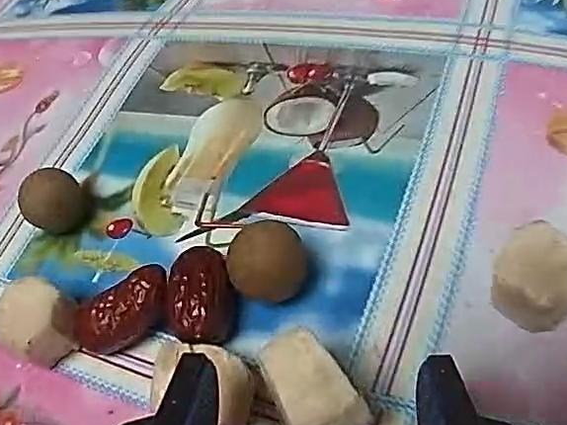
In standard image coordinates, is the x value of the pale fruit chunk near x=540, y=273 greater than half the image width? Yes.
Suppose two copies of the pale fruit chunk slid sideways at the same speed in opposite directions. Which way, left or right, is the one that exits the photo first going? Right.
